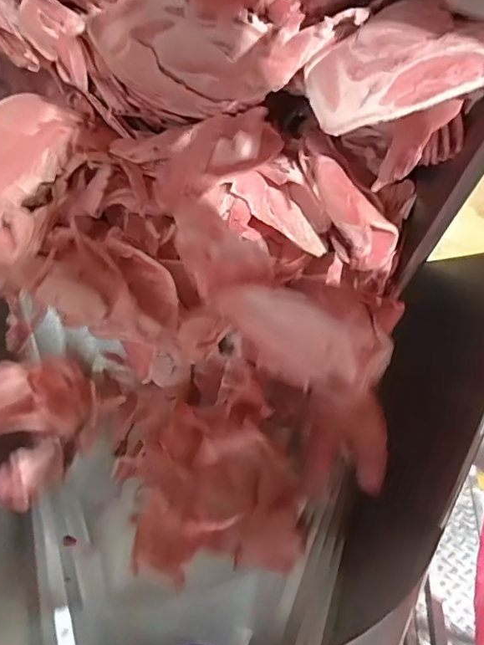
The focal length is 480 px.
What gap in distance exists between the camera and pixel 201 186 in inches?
25.60

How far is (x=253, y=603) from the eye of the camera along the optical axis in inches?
37.14

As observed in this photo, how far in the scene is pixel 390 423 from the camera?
86.0 centimetres

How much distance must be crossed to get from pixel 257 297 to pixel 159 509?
0.40 meters

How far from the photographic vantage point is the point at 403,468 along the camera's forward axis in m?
0.83

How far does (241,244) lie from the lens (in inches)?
24.06

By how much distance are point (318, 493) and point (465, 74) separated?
645mm

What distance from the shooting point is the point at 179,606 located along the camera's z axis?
35.64 inches

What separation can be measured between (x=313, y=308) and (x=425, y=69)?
247 millimetres

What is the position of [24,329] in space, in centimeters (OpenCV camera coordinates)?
(-36.8, 1.2, 78.5)

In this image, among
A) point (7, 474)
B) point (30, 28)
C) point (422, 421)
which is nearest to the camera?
point (30, 28)

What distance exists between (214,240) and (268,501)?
412 millimetres

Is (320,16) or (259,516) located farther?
(259,516)

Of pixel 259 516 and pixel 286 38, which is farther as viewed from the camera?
pixel 259 516

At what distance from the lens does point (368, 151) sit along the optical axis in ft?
2.27

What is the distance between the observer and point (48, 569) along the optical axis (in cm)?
87.8

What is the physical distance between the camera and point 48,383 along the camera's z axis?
826 millimetres

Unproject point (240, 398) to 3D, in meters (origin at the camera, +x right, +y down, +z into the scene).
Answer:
(-0.004, 0.120, 0.753)

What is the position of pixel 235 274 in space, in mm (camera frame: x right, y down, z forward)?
(-10, -60, 605)

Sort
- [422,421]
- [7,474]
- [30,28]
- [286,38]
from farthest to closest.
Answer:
[422,421] → [7,474] → [30,28] → [286,38]

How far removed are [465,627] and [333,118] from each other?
130.8cm

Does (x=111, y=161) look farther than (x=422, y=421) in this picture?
No

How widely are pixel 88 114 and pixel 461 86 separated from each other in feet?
1.72
